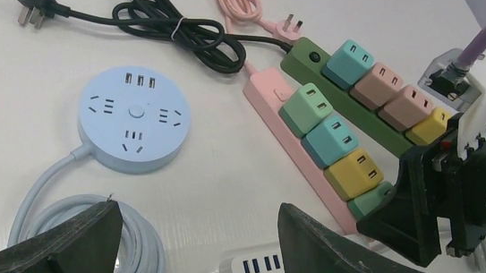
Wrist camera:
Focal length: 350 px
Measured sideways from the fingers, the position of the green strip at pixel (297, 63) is 11.2 centimetres right.
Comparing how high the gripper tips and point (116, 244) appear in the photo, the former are higher.
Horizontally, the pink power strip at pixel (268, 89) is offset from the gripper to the right.
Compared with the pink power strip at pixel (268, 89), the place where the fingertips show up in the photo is lower.
